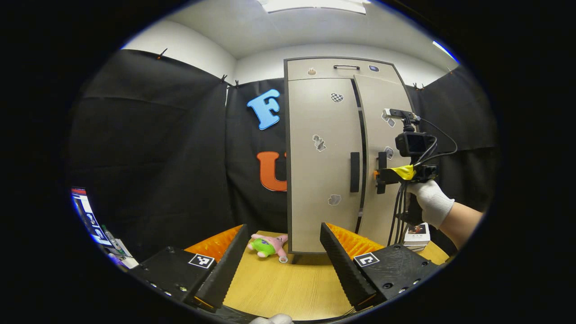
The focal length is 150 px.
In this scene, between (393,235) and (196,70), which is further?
(196,70)

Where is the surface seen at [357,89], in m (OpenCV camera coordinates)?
(0.267, -0.320, 0.428)

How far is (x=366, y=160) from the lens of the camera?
444 mm

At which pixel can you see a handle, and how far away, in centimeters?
(355,172), 44.1 centimeters

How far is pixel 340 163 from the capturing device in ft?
1.509

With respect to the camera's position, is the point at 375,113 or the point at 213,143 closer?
the point at 375,113

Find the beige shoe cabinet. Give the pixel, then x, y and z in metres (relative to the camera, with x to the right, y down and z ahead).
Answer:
(319,198), at (0.116, 0.136, 0.479)

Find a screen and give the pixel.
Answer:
[87, 216]

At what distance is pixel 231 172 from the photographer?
3.524 feet

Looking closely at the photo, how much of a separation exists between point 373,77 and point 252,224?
137.3cm

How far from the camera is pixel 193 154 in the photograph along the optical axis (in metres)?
0.754

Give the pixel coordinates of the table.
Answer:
[279, 288]

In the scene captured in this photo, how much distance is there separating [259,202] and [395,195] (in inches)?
36.65

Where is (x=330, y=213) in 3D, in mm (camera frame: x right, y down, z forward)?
(158, 206, 476)

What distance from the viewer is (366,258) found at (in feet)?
0.206

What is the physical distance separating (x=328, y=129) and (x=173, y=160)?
80.6 cm

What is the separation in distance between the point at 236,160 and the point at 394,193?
103.0cm

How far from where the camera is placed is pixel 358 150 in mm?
446

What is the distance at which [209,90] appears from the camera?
0.826 m

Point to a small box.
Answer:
[416,236]

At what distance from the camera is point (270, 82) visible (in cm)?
101.1

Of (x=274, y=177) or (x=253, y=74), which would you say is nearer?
(x=274, y=177)
